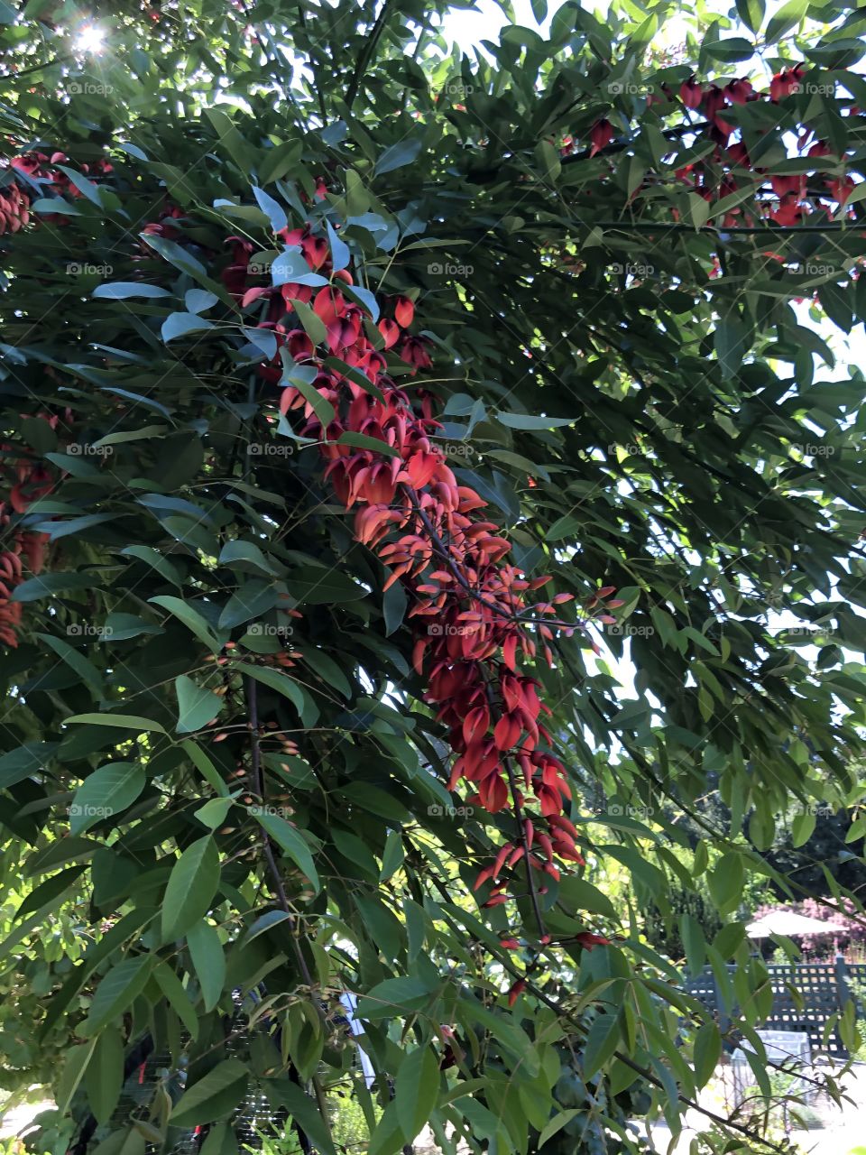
more remote of the hanging flower cluster at (431, 556) and the green leaf at (190, 888): The hanging flower cluster.
the hanging flower cluster at (431, 556) ↔ the green leaf at (190, 888) distance: 0.39 metres.
depth reading for the point at (560, 351): 1.69 metres.
